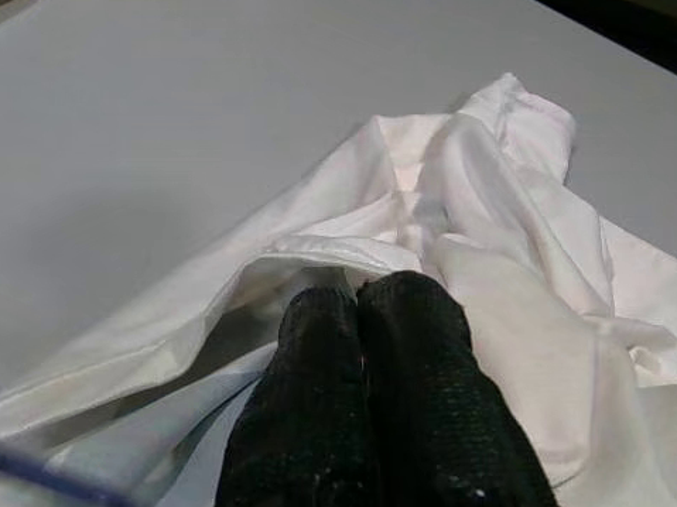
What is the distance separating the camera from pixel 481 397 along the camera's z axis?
0.213ft

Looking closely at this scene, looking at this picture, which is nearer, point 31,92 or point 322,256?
point 322,256

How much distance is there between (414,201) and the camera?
0.265 metres

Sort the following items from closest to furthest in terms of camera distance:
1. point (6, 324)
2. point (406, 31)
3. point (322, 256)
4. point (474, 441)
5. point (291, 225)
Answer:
point (474, 441), point (322, 256), point (6, 324), point (291, 225), point (406, 31)

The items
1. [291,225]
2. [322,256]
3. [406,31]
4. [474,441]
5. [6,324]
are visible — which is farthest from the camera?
[406,31]

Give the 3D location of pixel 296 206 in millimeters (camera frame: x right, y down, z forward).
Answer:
(-19, -20, 247)

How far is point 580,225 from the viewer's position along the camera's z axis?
10.94 inches

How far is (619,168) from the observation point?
36.6cm

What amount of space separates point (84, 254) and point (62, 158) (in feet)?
0.198

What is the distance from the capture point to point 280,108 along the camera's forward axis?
31.3 centimetres

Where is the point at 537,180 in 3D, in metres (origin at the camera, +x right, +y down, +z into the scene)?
(0.101, -0.037, 0.295)

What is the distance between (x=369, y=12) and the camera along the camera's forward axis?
44.5 centimetres

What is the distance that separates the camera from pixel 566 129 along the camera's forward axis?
361 millimetres

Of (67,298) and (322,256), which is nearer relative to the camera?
(322,256)

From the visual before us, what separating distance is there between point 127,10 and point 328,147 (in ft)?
0.555

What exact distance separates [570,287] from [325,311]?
0.582 feet

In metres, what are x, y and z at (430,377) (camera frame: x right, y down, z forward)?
(0.010, 0.014, 0.067)

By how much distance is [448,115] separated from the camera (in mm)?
332

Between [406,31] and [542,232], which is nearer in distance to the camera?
[542,232]

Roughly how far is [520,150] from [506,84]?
56 mm

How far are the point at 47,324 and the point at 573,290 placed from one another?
195 mm

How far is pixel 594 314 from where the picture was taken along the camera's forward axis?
0.739 ft

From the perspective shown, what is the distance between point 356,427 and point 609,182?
0.336 meters
